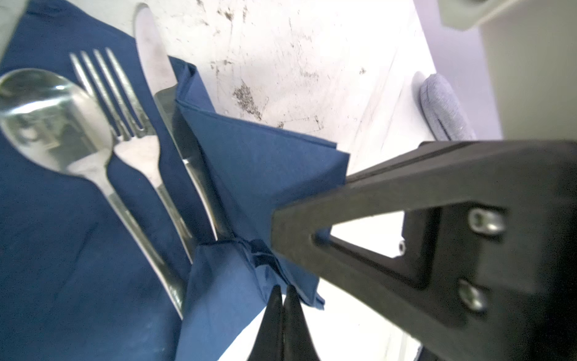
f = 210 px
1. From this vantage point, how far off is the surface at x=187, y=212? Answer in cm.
~12.9 cm
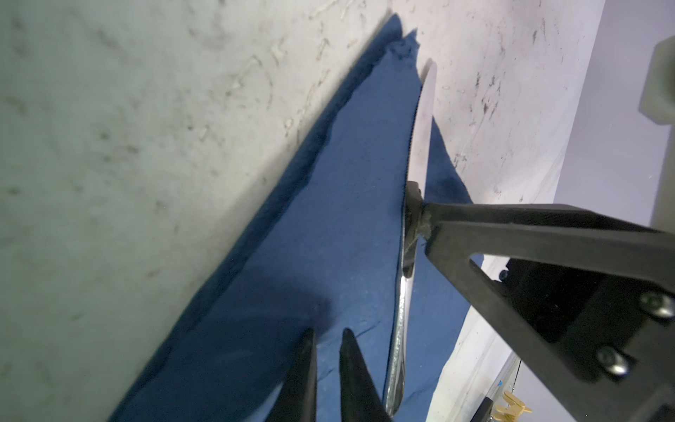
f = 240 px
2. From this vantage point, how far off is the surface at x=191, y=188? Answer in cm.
~6.0 cm
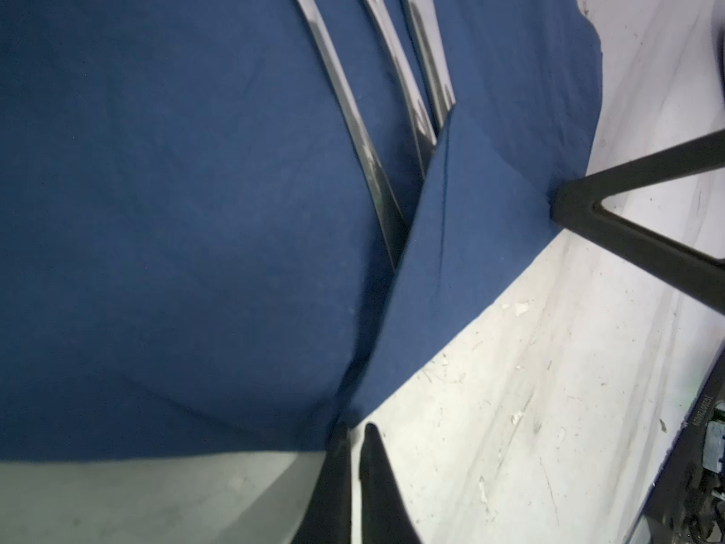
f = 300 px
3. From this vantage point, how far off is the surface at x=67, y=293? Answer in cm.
~6.3 cm
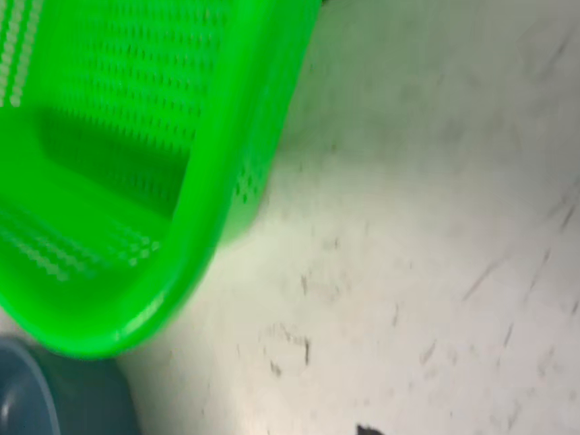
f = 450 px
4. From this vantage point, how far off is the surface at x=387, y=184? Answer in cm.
~20.7 cm
